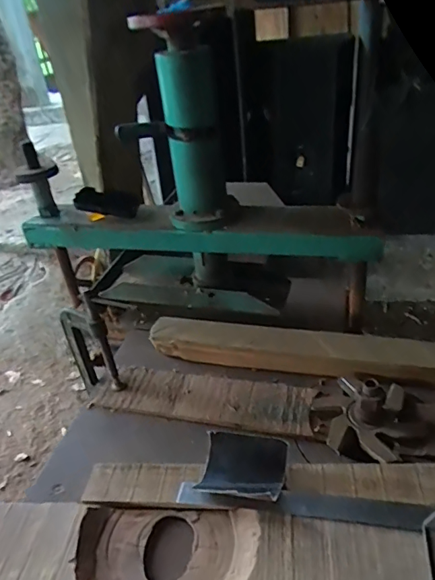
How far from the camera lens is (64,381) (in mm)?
1921

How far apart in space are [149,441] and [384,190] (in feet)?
5.14

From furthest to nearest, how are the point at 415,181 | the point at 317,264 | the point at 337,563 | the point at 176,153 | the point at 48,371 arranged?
the point at 48,371, the point at 415,181, the point at 317,264, the point at 176,153, the point at 337,563

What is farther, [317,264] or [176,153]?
[317,264]

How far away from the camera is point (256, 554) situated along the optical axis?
49.1 centimetres

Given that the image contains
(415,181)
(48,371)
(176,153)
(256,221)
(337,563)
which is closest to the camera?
(337,563)

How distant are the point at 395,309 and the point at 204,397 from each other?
63.91 inches

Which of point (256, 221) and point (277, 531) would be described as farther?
point (256, 221)

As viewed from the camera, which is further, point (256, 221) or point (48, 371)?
point (48, 371)

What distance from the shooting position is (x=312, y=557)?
0.48 metres

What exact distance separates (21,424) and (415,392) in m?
1.54

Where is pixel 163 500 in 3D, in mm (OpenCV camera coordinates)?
(-66, 260, 568)

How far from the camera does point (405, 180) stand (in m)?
1.83

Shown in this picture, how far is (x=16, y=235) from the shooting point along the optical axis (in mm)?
2481

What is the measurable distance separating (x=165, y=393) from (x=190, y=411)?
0.06 meters

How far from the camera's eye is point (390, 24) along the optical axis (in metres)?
1.64

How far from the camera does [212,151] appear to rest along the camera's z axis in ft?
2.38

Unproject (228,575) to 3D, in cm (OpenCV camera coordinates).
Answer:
(1.2, 30.0, 48.4)

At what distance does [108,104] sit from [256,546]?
0.77 meters

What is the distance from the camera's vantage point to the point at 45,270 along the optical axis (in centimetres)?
236.8

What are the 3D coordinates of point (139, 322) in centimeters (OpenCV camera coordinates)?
(-15.1, 6.3, 88.8)

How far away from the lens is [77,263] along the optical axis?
41.81 inches

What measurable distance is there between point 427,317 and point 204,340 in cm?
158.0
